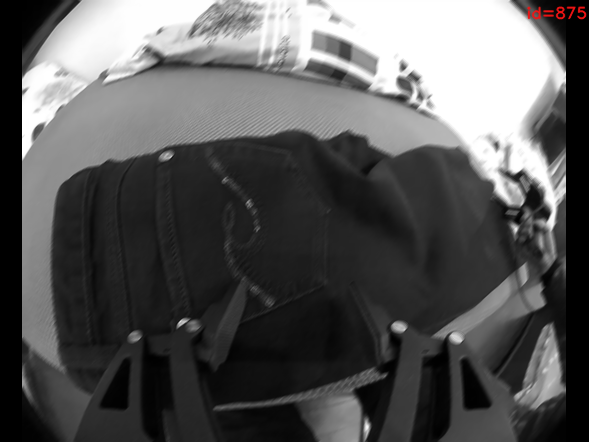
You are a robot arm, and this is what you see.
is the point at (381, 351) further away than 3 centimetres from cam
Yes.
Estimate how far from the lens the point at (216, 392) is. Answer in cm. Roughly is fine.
9
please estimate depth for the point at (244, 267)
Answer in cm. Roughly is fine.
13
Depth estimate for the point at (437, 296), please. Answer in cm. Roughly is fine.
16
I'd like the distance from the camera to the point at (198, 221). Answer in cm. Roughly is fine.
12
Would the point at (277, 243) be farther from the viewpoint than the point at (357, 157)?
No.
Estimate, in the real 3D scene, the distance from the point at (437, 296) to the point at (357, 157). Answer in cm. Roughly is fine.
16
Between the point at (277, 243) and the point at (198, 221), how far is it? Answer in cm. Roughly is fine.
5
